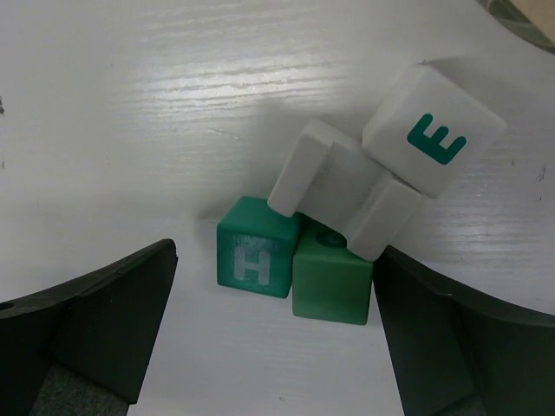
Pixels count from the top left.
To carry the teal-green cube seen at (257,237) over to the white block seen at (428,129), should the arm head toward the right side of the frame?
yes
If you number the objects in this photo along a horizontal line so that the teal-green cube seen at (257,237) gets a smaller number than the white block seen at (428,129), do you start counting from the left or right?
left
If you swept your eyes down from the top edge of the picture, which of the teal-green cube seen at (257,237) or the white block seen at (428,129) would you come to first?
the white block
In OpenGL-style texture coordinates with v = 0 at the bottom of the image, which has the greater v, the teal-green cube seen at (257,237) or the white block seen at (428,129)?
the white block
